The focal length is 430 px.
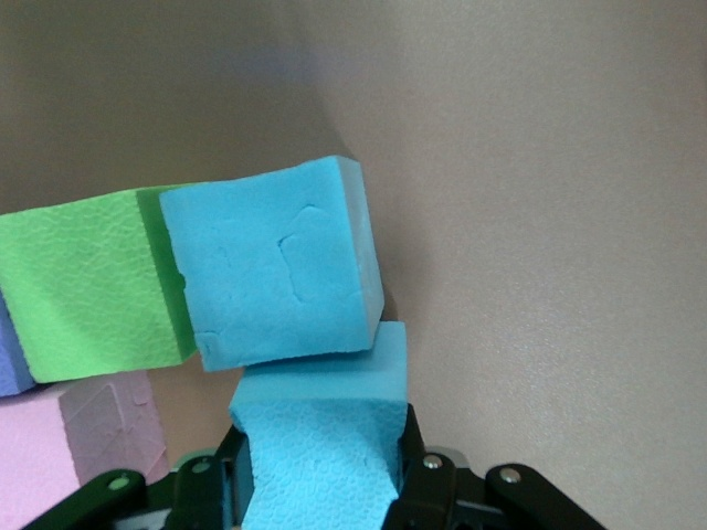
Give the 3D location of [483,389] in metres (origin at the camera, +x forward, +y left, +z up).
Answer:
(0.197, -0.059, -0.057)

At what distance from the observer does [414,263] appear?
19.0 cm

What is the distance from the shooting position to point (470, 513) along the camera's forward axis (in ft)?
0.338

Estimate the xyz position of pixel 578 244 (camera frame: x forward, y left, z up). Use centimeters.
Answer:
(18.0, -9.4, 0.9)

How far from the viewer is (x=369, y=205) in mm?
188

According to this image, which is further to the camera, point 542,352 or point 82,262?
point 542,352

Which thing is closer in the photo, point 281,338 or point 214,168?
point 281,338

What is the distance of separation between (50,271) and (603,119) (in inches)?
8.30

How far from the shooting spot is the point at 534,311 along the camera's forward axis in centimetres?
18.7

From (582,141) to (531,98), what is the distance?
27 mm

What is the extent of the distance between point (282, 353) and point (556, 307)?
121 mm

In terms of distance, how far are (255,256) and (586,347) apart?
148 mm

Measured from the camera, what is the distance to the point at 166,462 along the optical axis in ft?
0.723

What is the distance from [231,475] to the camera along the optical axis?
120 millimetres

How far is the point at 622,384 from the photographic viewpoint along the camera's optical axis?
0.188 m

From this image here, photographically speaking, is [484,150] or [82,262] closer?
[82,262]

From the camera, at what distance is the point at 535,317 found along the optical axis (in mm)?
188

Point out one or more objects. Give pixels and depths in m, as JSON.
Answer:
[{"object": "placed blue block", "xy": [275, 266], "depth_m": 0.136}]
